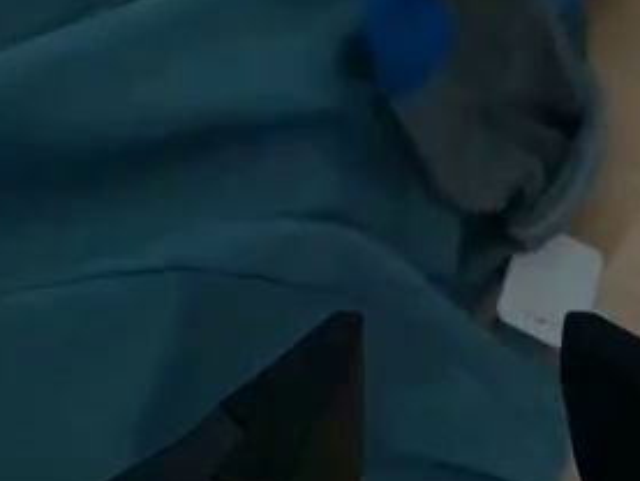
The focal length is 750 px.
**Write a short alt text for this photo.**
A dim, blurry close-up of rumpled fabric on a wood-coloured surface, with dark gripper fingers at the bottom.

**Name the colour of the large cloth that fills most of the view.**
Dark teal

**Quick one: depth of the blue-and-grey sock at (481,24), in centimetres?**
roughly 24.4 cm

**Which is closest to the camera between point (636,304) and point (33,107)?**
point (33,107)

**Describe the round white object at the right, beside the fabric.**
It's squarish with rounded corners, not round.

